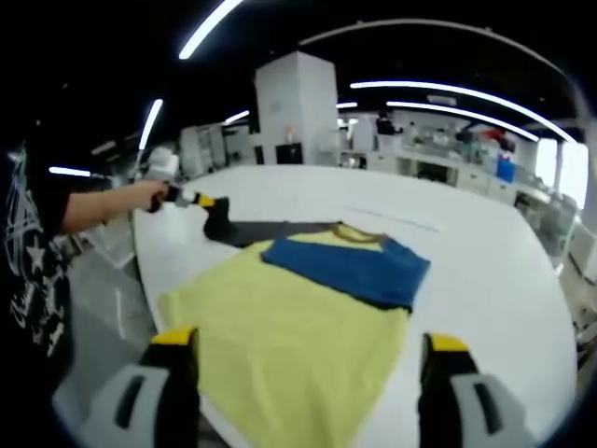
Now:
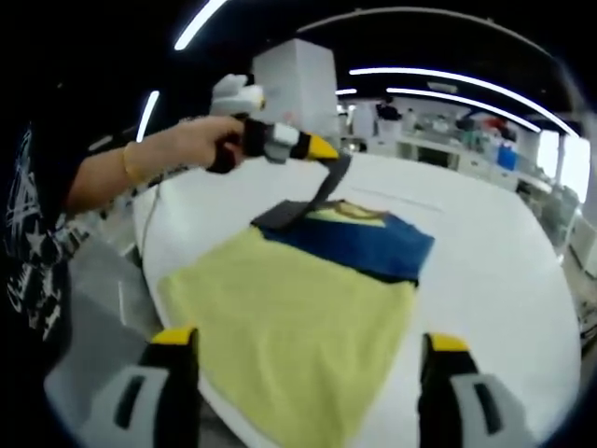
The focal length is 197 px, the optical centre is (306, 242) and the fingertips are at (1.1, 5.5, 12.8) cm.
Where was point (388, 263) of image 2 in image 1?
[383, 289]
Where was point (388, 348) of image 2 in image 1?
[380, 375]
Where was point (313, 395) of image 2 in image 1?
[307, 414]
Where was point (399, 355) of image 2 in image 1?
[391, 380]
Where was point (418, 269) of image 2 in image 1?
[412, 295]
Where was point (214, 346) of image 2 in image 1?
[212, 365]
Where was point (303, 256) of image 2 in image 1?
[299, 280]
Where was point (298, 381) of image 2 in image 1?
[292, 400]
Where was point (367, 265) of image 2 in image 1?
[362, 291]
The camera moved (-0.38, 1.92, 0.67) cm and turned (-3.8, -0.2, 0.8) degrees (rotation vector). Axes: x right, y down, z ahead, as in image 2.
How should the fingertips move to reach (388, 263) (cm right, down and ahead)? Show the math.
Same point in image 1: (383, 289)
Lens distortion: too large to triangulate
Depth by eye ≈ 27.9 cm
Right of the camera ≈ 12.5 cm
Down from the camera ≈ 3.2 cm
From the fingertips = (right, down, depth) − fingertips = (12.5, 3.2, 27.9) − (1.1, 5.5, 12.8) = (11.4, -2.3, 15.1) cm
Is that point where the fingertips would close? no
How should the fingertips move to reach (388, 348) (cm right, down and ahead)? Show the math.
Same point in image 1: (380, 375)
Lens distortion: too large to triangulate
Depth by eye ≈ 17.5 cm
Right of the camera ≈ 8.8 cm
Down from the camera ≈ 11.3 cm
From the fingertips = (right, down, depth) − fingertips = (8.8, 11.3, 17.5) − (1.1, 5.5, 12.8) = (7.7, 5.8, 4.7) cm
Is that point where the fingertips would close? no
